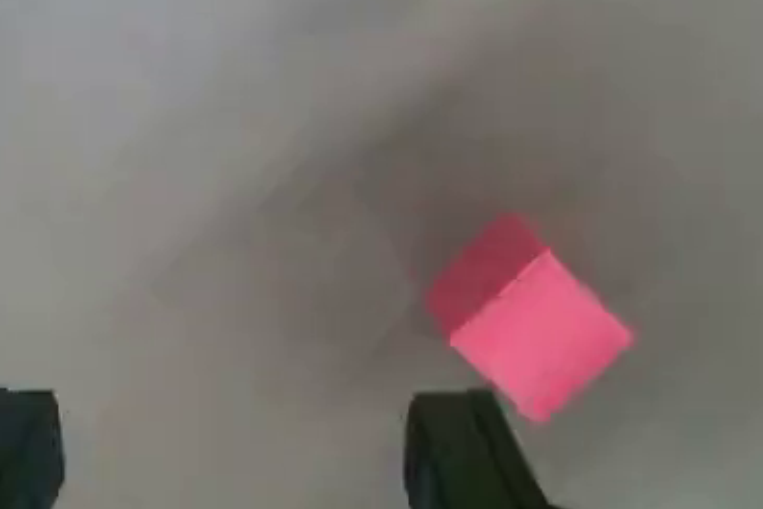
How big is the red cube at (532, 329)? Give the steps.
Actual size ≈ 8.1 cm
Endpoints: (459, 256), (586, 383)
Apparent size = √((586 − 459)² + (383 − 256)²) = 180 px
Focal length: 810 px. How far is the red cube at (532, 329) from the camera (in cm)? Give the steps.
Distance = focal length × actual size ÷ apparent size = 810 × 8.1 ÷ 180 = 36.5 cm
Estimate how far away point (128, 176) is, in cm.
39.3
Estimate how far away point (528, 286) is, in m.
0.35
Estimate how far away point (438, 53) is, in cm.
38.3
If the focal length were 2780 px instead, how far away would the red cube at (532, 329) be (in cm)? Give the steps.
Distance = focal length × actual size ÷ apparent size = 2780 × 8.1 ÷ 180 = 125.1 cm
